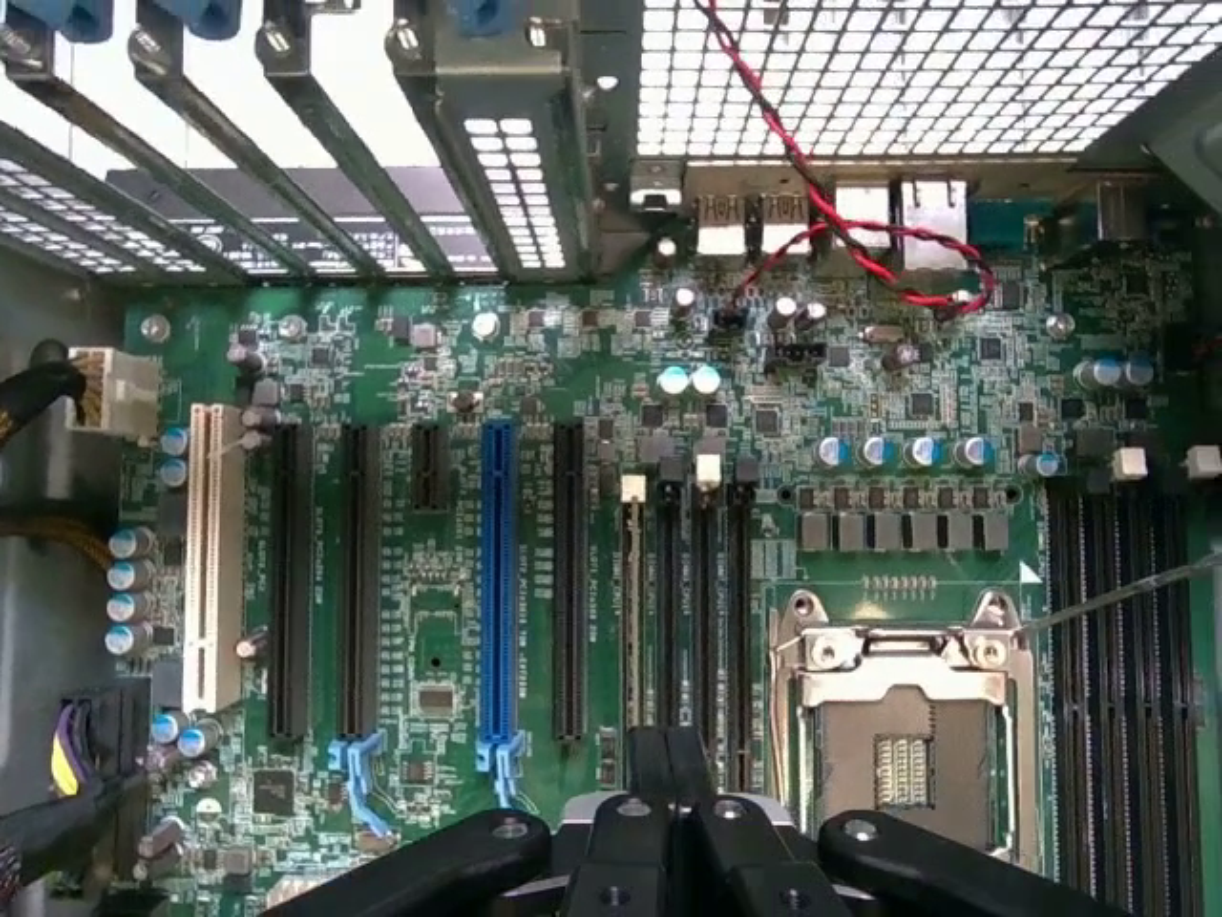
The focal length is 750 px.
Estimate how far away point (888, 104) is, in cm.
16.4
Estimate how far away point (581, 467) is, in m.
0.213
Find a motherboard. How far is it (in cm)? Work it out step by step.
Location: (478, 530)
Opposite edges: (120, 588), (1136, 577)
Size in the image = sqrt((1136 - 120)^2 + (588 - 577)^2) = 1016 px
Real size ≈ 29.2 cm
Depth = focal length * real size / size in the image = 750 * 29.2 / 1016 = 21.6 cm
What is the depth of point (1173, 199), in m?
0.213
